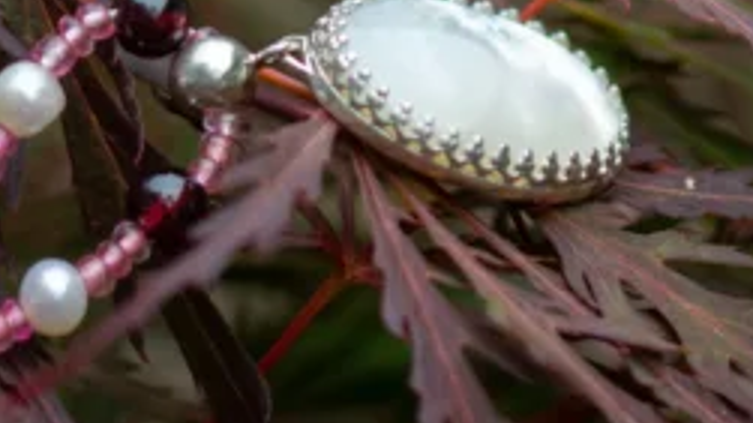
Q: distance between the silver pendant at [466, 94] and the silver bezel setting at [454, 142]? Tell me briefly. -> roughly 0.004 m
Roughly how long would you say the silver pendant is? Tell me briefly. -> Looks like 0.028 m.
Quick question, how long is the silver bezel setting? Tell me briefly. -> That's around 0.024 m.
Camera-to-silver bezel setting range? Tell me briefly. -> Roughly 0.240 m.
